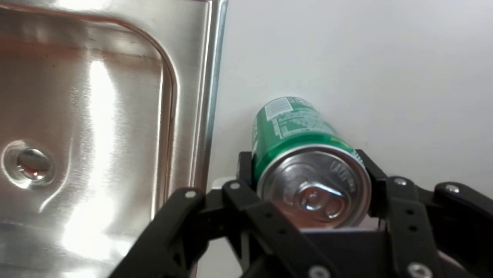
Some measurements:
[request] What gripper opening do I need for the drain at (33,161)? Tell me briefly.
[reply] Looks like 0.032 m.
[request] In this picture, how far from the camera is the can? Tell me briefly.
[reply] Roughly 0.127 m.
